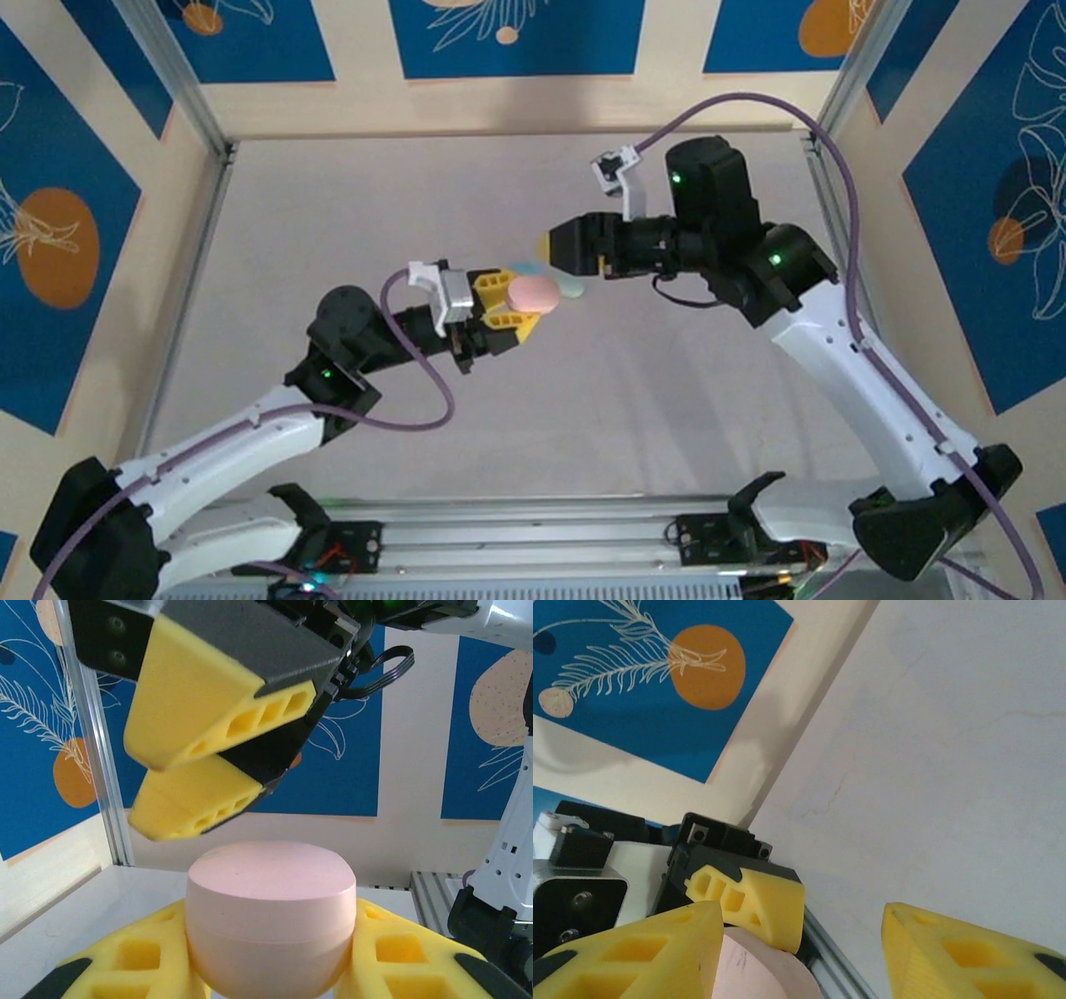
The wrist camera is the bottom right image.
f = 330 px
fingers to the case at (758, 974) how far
36 mm
